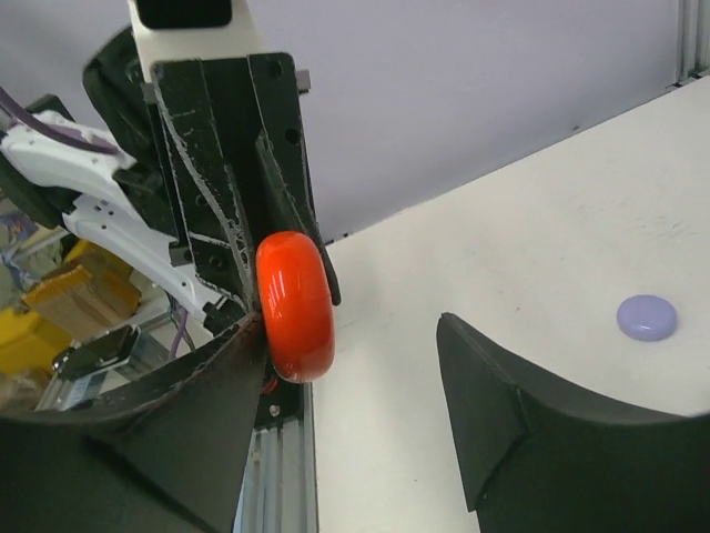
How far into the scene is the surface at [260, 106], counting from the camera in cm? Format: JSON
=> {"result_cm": 18.8}
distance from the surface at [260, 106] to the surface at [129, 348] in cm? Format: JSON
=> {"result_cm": 75.5}
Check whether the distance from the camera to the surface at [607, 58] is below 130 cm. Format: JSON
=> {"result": true}
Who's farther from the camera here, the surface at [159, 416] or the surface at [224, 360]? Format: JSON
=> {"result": "surface at [224, 360]"}
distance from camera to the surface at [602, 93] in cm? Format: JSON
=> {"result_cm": 74.6}
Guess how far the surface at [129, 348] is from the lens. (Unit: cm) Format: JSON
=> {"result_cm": 80.1}
